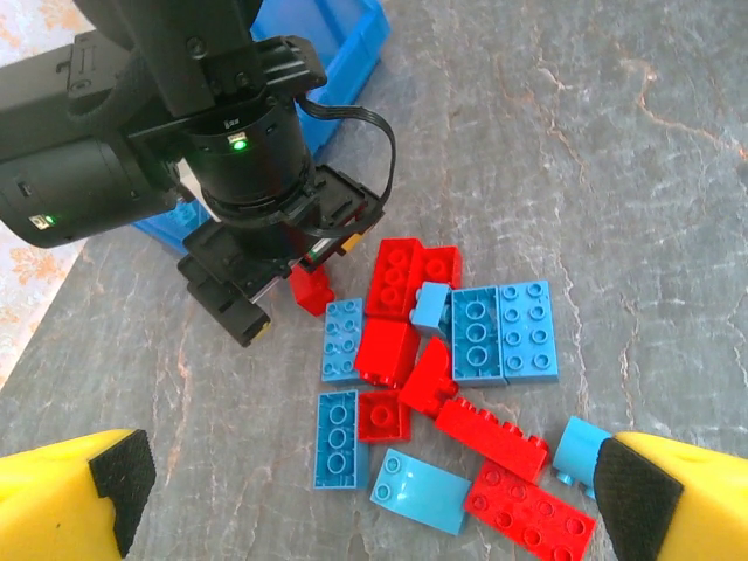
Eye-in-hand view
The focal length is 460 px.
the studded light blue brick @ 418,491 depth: 267 mm.
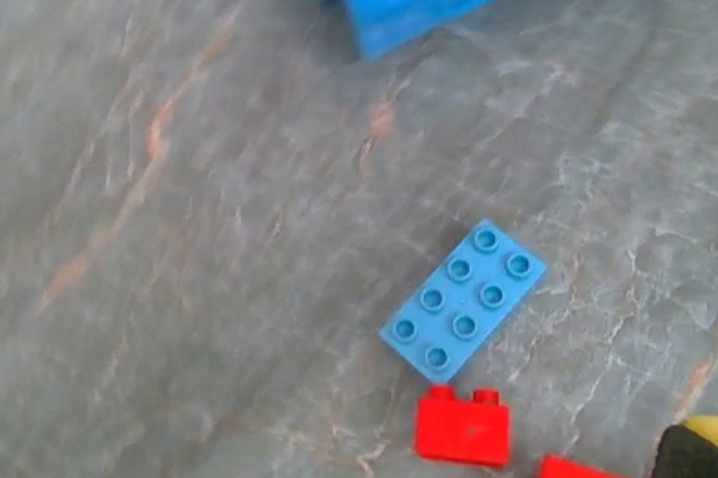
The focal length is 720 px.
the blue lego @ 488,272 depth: 280 mm.
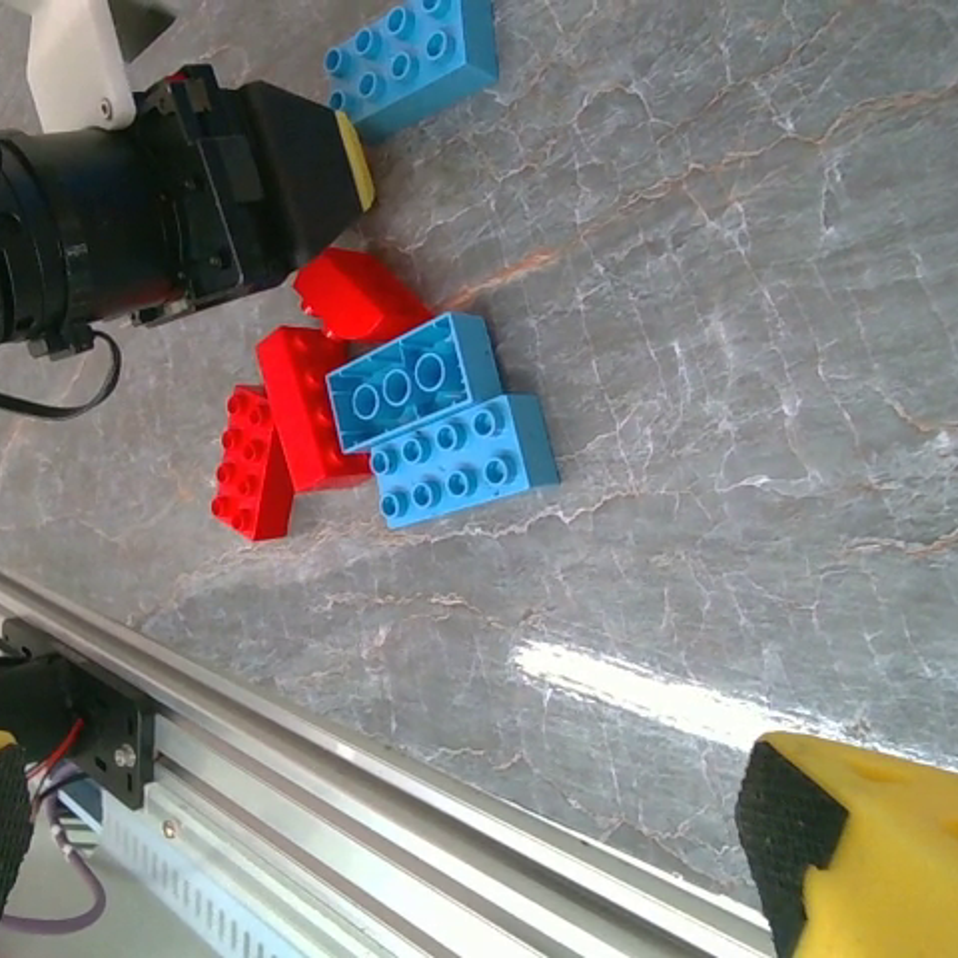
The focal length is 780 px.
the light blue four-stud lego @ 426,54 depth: 260 mm.
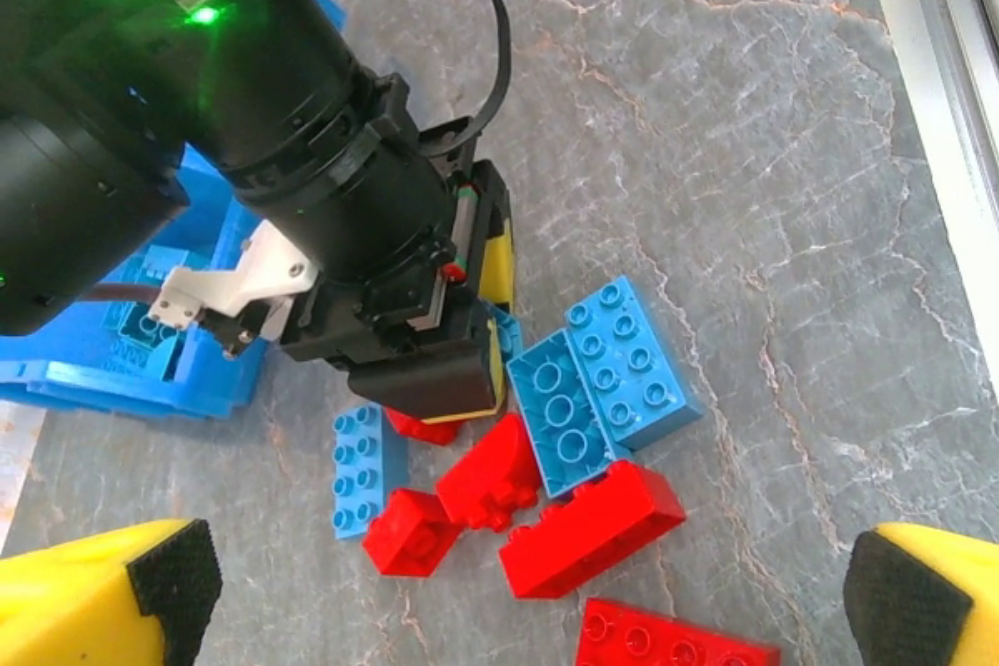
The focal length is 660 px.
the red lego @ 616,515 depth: 227 mm.
